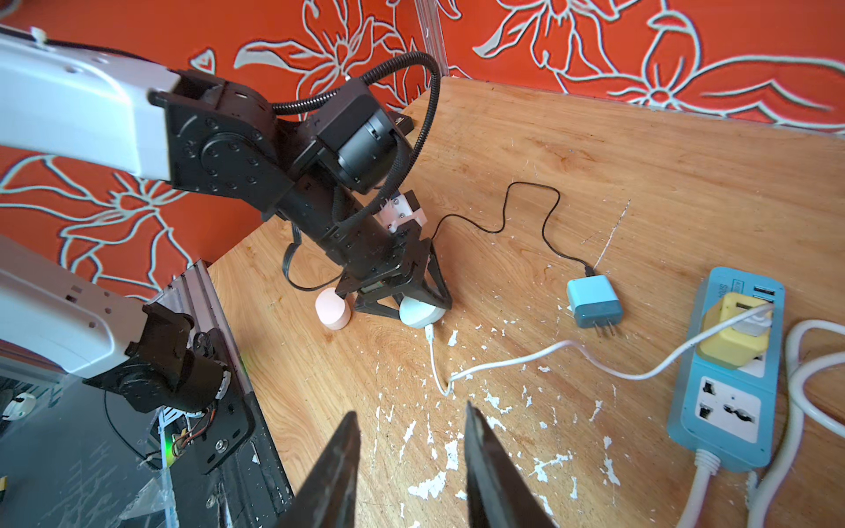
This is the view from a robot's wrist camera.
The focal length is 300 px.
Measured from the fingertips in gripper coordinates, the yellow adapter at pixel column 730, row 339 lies 23.2 centimeters right, 6.0 centimeters down and 10.9 centimeters forward.
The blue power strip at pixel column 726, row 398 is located 28.6 centimeters from the end effector's fingertips.
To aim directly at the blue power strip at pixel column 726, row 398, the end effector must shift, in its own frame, down.
